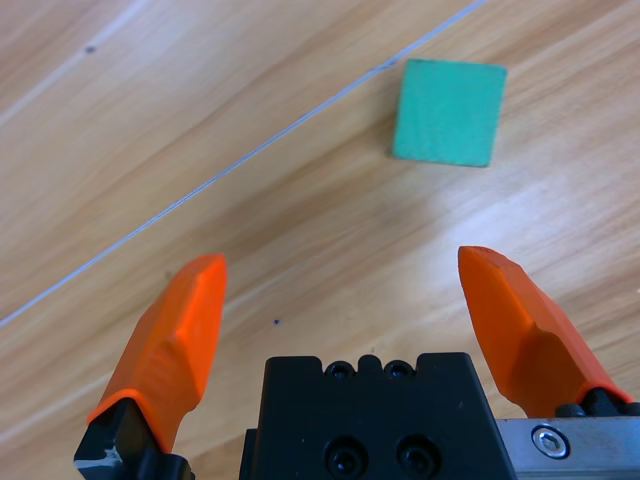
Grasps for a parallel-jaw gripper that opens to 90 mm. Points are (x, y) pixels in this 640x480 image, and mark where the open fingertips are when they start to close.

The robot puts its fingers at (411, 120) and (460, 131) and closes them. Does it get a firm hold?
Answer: No

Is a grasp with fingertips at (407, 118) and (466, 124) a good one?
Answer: No

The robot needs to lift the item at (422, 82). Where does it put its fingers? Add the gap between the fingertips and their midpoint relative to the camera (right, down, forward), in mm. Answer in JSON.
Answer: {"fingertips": [[371, 114], [504, 128]], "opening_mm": 63, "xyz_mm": [57, -59, 190]}

